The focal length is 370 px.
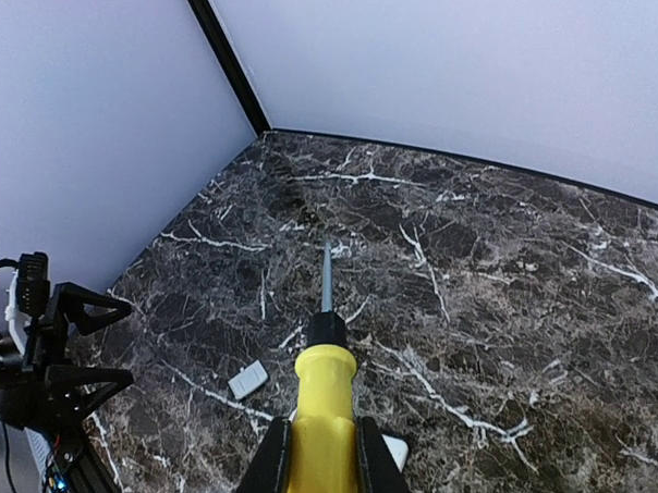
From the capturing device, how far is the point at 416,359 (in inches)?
15.36

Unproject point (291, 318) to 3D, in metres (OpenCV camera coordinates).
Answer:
(-0.049, 0.094, 0.481)

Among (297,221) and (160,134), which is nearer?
(297,221)

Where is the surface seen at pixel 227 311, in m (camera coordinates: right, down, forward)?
(-0.147, 0.095, 0.521)

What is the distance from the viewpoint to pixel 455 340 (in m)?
0.390

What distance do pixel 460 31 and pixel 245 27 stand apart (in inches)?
18.01

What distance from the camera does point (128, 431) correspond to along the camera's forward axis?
0.427 m

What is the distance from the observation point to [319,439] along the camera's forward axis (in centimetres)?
8.0

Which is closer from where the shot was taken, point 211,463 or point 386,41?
point 211,463

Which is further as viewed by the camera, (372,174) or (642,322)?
(372,174)

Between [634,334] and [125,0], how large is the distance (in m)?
0.970

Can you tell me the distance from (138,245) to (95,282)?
0.127 m

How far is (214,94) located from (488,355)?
76.9 centimetres

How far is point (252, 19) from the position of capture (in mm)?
645

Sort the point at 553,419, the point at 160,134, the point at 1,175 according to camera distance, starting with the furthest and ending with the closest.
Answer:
the point at 160,134, the point at 1,175, the point at 553,419

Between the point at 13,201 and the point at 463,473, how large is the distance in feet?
2.590

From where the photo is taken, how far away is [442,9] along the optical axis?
430mm

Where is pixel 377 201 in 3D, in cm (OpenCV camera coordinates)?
(7.5, -6.9, 57.4)

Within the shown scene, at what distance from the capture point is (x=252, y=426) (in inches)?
15.47

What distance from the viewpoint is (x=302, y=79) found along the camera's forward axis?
707mm

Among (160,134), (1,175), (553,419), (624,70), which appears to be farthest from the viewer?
(160,134)

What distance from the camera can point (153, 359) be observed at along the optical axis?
1.647 feet

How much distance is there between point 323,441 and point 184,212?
2.404ft
